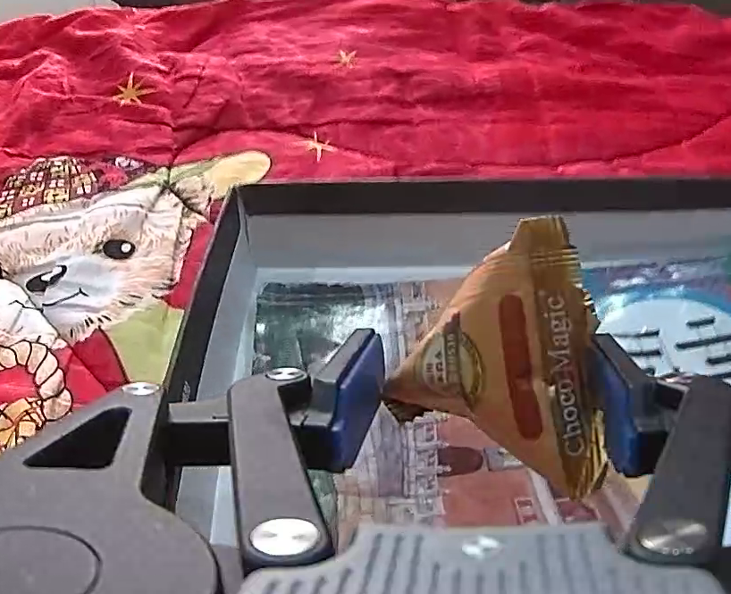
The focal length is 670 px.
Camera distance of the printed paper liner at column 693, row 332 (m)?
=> 0.218 m, roughly.
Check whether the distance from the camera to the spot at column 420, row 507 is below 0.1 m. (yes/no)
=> No
